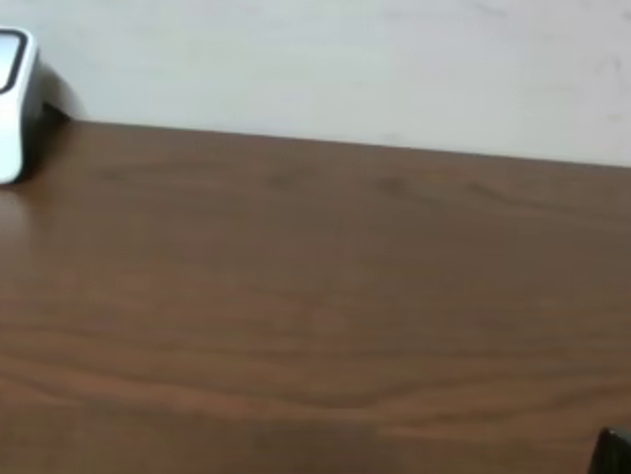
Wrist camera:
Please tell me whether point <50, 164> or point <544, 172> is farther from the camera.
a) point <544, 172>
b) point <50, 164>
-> a
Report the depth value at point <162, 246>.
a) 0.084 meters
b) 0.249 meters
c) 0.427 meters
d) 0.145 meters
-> c
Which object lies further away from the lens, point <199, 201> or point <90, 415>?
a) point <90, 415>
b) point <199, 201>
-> b
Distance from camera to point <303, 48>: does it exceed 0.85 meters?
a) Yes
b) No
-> b
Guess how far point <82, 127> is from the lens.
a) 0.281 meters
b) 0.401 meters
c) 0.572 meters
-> c
